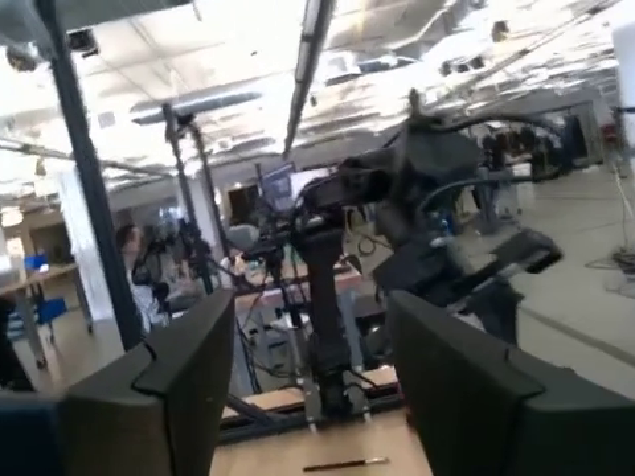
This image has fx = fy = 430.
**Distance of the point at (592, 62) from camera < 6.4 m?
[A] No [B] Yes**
[B]

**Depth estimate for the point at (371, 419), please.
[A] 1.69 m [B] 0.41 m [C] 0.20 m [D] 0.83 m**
[D]

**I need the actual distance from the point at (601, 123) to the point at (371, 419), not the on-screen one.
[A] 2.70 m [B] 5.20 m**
[B]

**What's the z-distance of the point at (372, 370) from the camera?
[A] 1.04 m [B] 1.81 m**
[A]

